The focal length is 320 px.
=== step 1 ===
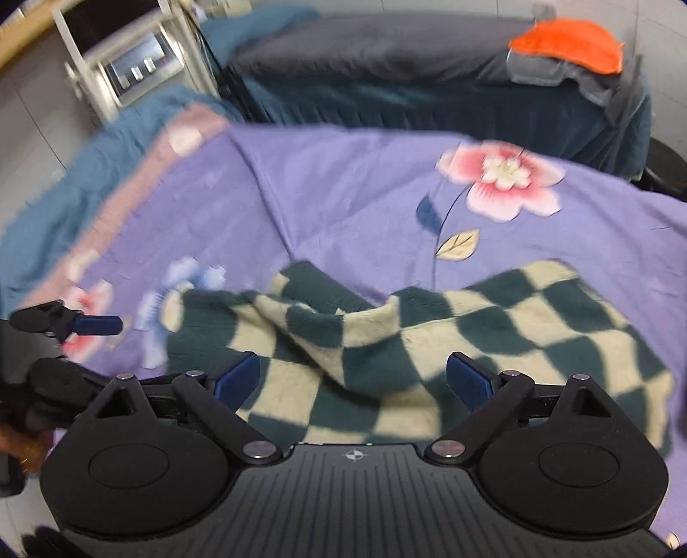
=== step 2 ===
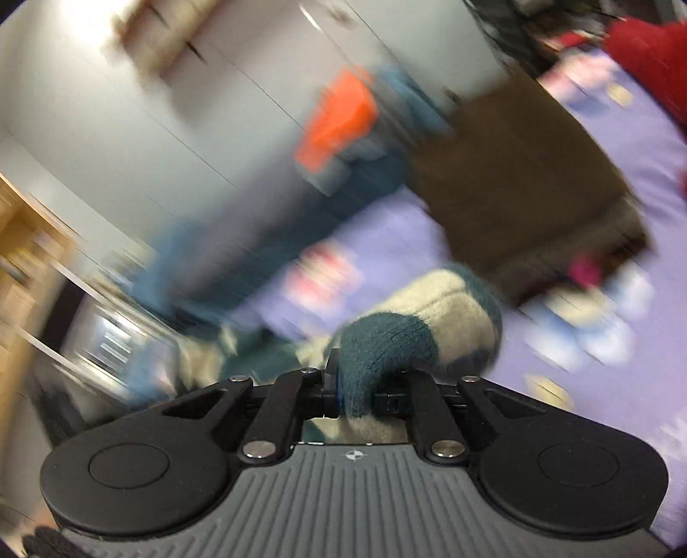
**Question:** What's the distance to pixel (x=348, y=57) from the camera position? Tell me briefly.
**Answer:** Roughly 122.8 cm.

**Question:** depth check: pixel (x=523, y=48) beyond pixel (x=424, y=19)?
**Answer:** no

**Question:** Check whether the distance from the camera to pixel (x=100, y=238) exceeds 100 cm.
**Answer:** yes

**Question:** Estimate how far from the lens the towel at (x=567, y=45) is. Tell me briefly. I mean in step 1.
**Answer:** Maybe 50.1 cm.

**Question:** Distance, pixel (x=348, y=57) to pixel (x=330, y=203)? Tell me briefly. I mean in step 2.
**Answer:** 80.1 cm or so.

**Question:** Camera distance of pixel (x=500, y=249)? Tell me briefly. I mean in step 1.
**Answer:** Looks like 29.2 cm.

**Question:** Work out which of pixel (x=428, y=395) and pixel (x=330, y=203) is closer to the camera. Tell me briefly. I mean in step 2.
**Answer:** Pixel (x=428, y=395) is closer.

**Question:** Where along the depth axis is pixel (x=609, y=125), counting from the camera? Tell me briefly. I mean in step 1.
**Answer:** 49.1 cm.

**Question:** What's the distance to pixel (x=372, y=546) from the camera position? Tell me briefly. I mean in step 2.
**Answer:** Somewhere near 3.5 cm.

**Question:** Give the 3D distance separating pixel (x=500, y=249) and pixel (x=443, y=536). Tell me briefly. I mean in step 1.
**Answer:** Looks like 29.6 cm.

